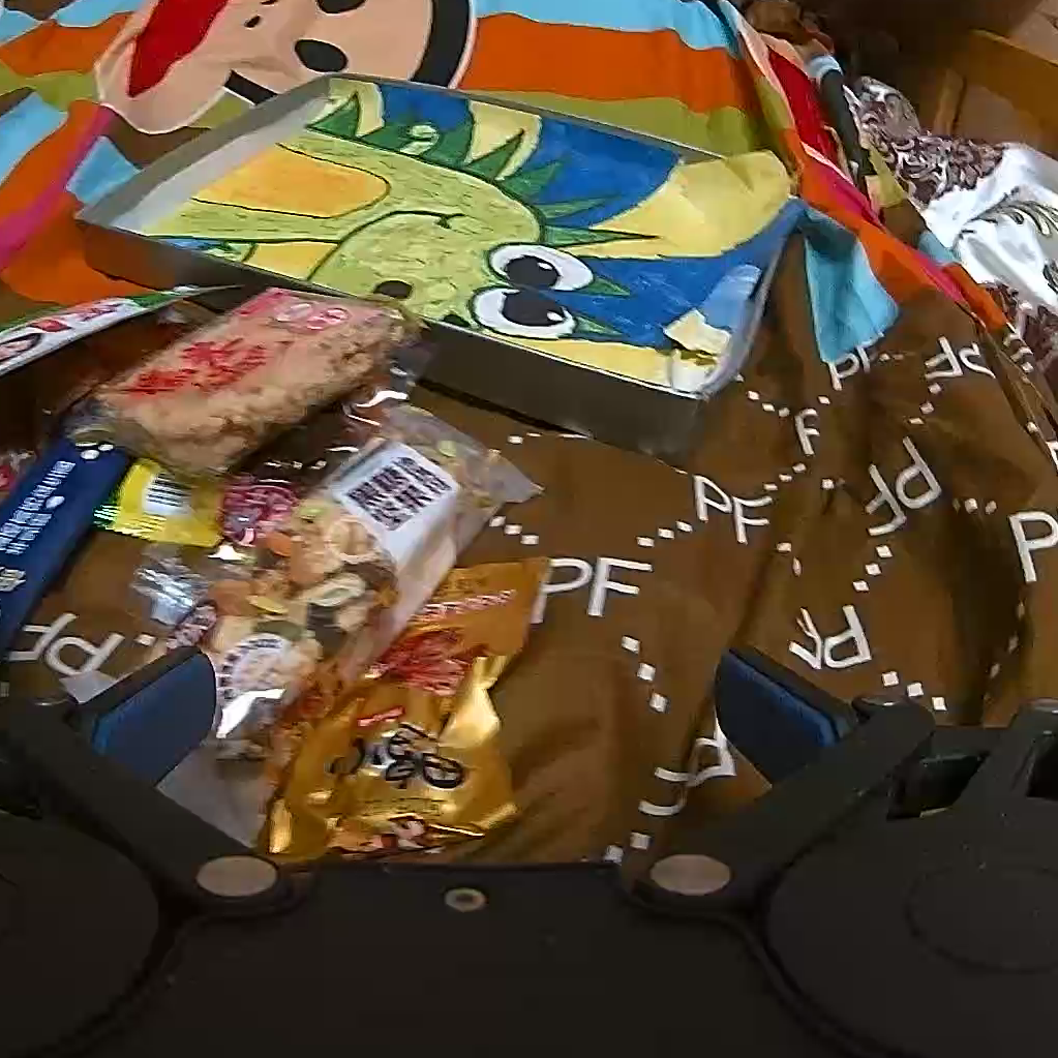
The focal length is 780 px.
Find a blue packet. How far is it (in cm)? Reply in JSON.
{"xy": [18, 546], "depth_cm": 21.2}
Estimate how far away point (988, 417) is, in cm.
21.8
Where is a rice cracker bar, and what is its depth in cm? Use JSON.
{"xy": [240, 386], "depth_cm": 23.7}
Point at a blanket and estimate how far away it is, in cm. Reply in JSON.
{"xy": [819, 500], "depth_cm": 25.0}
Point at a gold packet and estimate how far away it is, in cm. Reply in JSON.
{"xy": [400, 763], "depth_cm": 16.8}
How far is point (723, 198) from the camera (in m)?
0.423
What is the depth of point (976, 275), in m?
0.324
